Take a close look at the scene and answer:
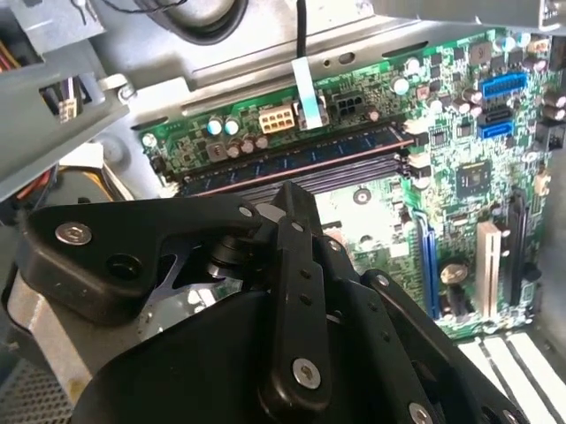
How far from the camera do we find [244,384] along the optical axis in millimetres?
63

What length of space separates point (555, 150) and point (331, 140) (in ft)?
0.455

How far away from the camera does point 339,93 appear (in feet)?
0.649

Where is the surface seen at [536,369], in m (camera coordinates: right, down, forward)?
(0.198, 0.123, 0.270)

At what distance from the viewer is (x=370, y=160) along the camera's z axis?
8.37 inches

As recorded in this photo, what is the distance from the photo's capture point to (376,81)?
195 mm

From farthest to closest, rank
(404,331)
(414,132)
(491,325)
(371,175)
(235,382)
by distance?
(491,325) → (371,175) → (414,132) → (404,331) → (235,382)

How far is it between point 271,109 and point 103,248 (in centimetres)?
14.6

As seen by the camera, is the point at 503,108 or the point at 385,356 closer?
the point at 385,356

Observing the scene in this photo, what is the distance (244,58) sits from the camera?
20.2 cm

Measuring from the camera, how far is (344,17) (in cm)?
19.2

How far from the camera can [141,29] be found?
0.636 ft

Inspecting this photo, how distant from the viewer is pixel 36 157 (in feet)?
0.433

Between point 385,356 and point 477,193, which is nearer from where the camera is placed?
point 385,356

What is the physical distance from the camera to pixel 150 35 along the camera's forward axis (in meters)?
0.196

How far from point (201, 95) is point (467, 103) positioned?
15.2cm

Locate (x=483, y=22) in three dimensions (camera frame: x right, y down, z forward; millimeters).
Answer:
(50, -47, 86)

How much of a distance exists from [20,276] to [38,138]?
0.094 metres

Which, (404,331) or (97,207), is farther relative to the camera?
(404,331)

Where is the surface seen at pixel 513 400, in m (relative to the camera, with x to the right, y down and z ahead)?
(0.171, 0.140, 0.256)

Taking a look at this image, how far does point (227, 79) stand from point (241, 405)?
18.4 cm

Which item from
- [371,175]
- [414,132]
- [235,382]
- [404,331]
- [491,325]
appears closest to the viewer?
[235,382]

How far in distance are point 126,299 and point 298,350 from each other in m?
0.034
